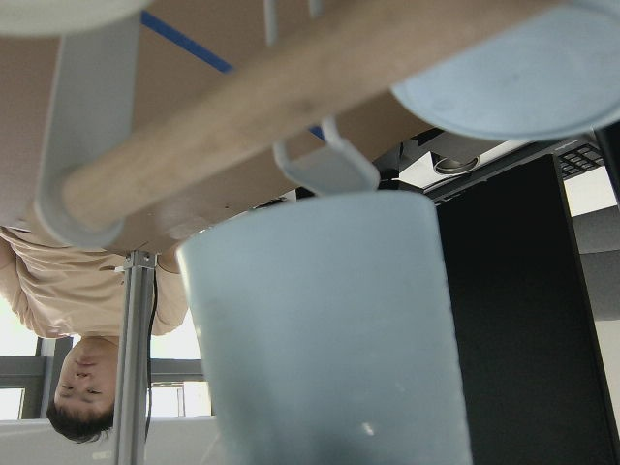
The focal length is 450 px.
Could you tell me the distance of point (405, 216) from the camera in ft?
0.358

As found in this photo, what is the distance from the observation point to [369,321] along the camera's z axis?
0.100 m

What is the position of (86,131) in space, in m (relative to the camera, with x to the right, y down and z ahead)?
(-0.053, -0.024, 0.106)

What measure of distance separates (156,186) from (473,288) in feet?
1.290

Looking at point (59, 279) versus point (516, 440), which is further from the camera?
point (59, 279)

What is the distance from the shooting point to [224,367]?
110mm

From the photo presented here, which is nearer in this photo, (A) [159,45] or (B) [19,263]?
(A) [159,45]

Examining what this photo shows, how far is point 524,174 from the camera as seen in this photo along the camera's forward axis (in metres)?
0.401

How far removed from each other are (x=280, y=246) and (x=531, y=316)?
33.4 centimetres

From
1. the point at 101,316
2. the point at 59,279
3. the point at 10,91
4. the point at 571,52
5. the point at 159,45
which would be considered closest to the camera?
the point at 571,52

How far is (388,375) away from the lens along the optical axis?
10.2cm

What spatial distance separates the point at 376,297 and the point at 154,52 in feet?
0.838

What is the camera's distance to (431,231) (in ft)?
0.391

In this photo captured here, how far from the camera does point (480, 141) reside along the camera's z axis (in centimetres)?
48.8

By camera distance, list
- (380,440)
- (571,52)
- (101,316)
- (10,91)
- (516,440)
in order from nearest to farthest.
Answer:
(571,52) → (380,440) → (10,91) → (516,440) → (101,316)

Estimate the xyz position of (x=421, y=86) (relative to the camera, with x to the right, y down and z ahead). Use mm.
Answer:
(24, -31, 95)

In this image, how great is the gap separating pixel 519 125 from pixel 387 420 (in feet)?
0.241

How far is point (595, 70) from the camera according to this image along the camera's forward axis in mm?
83

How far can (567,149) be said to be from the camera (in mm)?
622

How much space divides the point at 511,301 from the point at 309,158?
0.325 metres

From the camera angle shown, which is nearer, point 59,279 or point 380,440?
point 380,440

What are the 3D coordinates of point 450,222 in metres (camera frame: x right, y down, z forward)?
(0.146, -0.009, 0.469)

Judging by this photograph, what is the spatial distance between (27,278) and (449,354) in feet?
4.285
